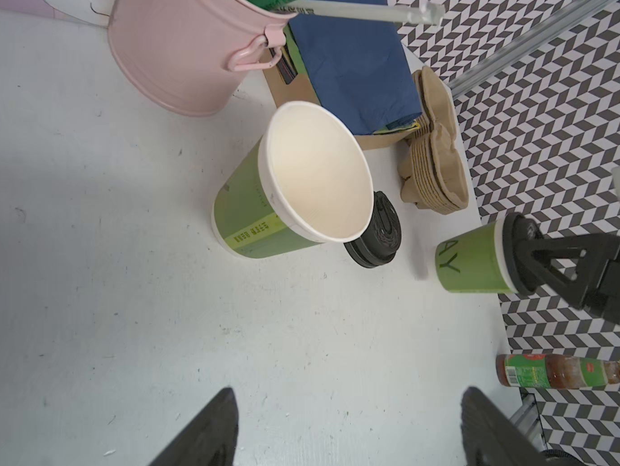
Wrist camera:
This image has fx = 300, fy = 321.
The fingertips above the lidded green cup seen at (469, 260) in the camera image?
no
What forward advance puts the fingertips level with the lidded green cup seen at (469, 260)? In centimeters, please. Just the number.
25.8
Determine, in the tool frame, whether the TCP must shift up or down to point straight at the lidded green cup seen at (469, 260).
down
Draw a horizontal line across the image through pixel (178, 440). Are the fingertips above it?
yes
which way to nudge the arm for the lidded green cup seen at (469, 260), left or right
right
